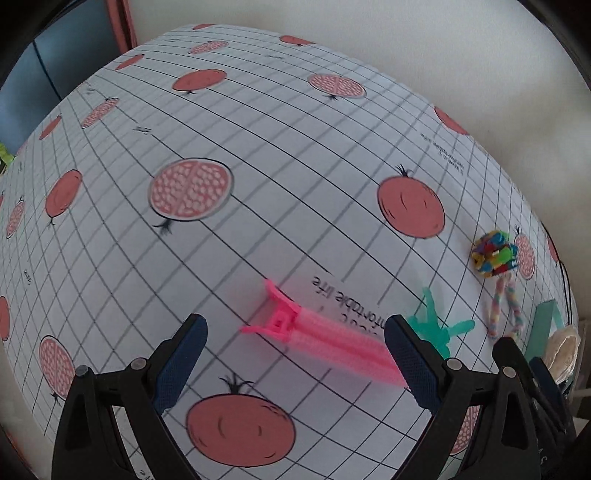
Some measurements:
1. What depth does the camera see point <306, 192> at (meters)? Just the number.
0.165
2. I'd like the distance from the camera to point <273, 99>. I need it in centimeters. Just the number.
19.9
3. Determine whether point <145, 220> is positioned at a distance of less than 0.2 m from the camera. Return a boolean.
true
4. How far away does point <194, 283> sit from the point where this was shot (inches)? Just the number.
5.4
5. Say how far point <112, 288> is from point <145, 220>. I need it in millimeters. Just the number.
59
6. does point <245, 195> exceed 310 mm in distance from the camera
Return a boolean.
false
